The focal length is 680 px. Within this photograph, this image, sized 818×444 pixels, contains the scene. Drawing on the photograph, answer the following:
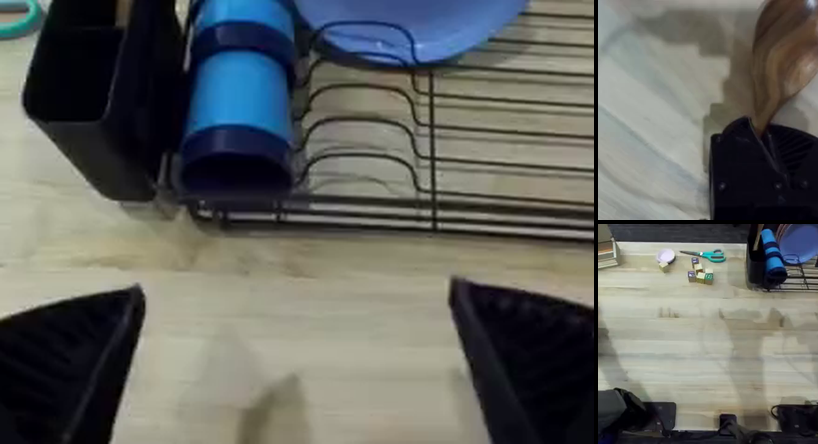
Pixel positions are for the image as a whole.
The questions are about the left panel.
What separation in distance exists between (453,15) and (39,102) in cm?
30.0

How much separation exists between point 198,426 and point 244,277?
10.6 centimetres

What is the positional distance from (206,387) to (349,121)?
226 mm

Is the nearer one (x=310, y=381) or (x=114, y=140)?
(x=114, y=140)

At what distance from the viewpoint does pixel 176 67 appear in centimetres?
48.2

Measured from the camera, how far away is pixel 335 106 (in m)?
0.532

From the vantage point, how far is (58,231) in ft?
1.618

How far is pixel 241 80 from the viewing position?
0.436 meters

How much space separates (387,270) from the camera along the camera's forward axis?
483 mm

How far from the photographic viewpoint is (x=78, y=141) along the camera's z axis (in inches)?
14.96

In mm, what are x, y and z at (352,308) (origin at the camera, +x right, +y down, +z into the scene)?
(39, 61, 472)

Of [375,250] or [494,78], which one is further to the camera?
[494,78]

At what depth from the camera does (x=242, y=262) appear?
1.590 feet

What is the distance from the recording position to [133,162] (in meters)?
0.407

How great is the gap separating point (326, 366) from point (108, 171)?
0.627 ft

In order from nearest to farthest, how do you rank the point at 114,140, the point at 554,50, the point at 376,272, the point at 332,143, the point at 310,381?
the point at 114,140, the point at 310,381, the point at 376,272, the point at 332,143, the point at 554,50

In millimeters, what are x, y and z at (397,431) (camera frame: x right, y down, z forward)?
(65, 137, 442)

